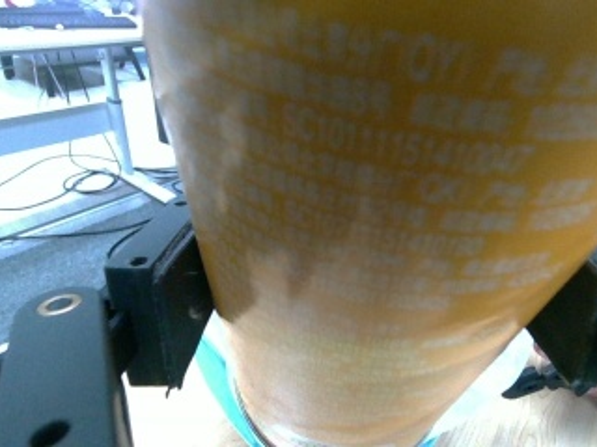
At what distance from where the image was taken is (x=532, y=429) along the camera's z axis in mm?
393

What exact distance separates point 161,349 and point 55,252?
67.98 inches

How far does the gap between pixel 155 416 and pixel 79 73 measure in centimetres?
295.6

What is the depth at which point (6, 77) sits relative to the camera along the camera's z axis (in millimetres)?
3102

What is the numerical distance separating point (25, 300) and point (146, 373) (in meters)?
1.54

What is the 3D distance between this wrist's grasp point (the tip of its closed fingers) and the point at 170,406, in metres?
0.37

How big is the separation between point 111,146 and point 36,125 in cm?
50.2

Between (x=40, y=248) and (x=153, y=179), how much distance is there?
63.1 centimetres

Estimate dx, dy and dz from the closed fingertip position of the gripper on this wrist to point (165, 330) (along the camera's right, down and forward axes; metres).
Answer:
(-0.045, 0.018, -0.031)

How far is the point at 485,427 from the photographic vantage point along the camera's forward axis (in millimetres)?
395

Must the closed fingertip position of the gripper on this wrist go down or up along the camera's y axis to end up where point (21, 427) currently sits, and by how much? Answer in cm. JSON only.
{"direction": "down", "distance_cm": 2.2}

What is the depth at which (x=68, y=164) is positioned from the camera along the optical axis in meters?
2.14

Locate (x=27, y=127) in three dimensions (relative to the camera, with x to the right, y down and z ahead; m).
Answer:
(-1.069, -0.381, 1.695)

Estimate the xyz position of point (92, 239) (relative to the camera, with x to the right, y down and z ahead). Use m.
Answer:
(-0.804, 0.062, 1.662)

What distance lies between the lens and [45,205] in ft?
5.97

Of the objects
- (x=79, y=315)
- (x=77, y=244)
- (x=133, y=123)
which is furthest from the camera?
(x=133, y=123)

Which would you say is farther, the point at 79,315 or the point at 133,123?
the point at 133,123

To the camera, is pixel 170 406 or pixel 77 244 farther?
pixel 77 244

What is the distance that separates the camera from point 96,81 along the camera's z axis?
288.7cm

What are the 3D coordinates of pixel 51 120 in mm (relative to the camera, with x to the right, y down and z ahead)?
(-1016, -428, 1760)

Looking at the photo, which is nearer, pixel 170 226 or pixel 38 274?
pixel 170 226

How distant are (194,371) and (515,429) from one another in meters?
0.34

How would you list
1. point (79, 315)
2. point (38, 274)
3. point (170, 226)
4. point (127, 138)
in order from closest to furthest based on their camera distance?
point (79, 315), point (170, 226), point (38, 274), point (127, 138)

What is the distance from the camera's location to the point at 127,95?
10.214ft

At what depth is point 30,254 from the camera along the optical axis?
155.6cm

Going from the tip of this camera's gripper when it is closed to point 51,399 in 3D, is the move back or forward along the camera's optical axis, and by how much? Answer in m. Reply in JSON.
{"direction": "back", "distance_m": 0.056}

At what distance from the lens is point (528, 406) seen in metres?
0.41
